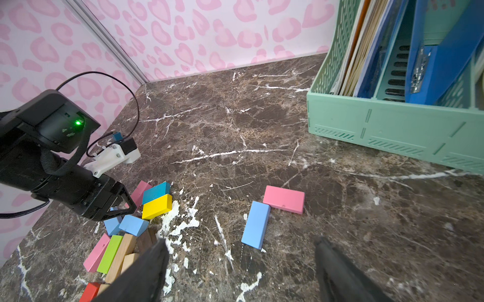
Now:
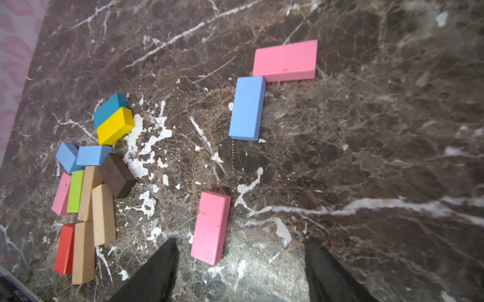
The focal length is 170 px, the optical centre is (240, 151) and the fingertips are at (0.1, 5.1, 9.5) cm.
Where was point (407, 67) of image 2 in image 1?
[358, 225]
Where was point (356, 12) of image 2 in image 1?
[329, 178]
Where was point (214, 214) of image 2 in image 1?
out of view
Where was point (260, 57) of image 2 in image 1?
[268, 191]
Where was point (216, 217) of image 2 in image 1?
out of view
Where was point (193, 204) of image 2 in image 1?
[204, 291]
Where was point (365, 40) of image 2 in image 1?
[334, 199]
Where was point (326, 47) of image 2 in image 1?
[310, 195]
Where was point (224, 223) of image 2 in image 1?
out of view
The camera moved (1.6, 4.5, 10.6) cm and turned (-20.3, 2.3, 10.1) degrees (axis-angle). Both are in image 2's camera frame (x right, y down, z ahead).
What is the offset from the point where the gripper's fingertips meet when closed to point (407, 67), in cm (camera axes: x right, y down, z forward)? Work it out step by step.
Same point in image 1: (358, 225)
Lens distortion: small, but non-square pixels can throw off triangulation
Estimated depth ≈ 14.0 cm
Right of the camera ≈ 13.9 cm
Down from the camera ≈ -6.5 cm
From the fingertips = (right, down, depth) - fingertips = (13.9, -6.5, 14.0) - (0.1, 5.1, 9.5) = (13.8, -11.6, 4.5) cm
Is that point where the fingertips would close? no
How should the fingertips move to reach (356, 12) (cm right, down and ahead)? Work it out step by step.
Same point in image 1: (329, 178)
Lens distortion: small, but non-square pixels can throw off triangulation
Estimated depth ≈ 16.2 cm
Right of the camera ≈ 11.1 cm
Down from the camera ≈ -12.5 cm
From the fingertips = (right, down, depth) - fingertips = (11.1, -12.5, 16.2) - (0.1, 5.1, 9.5) = (11.0, -17.6, 6.7) cm
Is that point where the fingertips would close? no
